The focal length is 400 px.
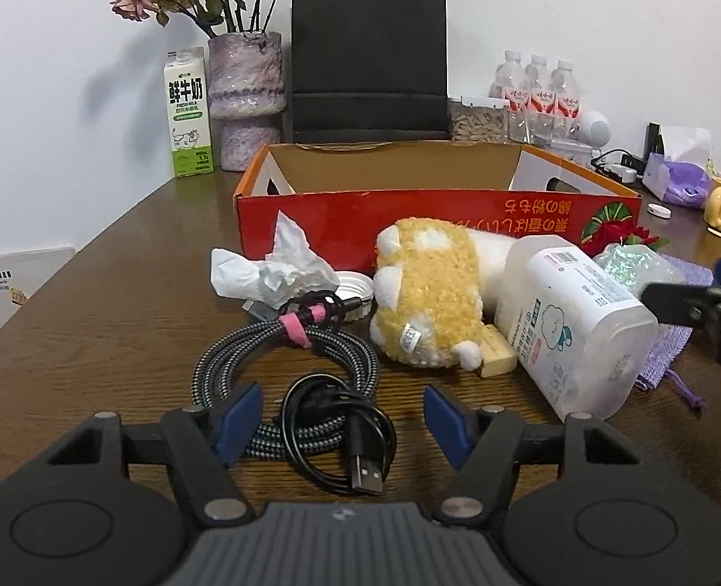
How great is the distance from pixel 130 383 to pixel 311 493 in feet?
0.41

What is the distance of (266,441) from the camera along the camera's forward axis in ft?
0.50

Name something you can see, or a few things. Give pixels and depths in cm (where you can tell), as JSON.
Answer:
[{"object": "table", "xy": [94, 341], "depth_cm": 23.0}, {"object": "coiled black cable", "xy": [338, 422]}]

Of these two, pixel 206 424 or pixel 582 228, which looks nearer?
pixel 206 424

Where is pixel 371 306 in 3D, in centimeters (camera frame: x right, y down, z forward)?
(0.7, 0.9, 26.2)

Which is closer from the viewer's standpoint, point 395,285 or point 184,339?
point 395,285

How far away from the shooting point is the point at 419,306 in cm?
18.3

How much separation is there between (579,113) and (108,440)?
2.951 feet

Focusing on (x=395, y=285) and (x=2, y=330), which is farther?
(x=2, y=330)

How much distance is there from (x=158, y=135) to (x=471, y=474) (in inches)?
33.21

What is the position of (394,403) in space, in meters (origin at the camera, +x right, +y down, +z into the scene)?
(0.017, 0.053, 0.190)

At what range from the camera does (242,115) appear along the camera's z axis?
58.9 centimetres

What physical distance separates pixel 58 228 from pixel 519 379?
101.8 cm

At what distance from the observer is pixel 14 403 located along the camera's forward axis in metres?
0.17

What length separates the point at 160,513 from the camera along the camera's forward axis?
0.172 ft

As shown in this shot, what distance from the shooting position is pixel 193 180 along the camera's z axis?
0.61 metres

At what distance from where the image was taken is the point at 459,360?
0.620ft

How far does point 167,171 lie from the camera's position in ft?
2.43
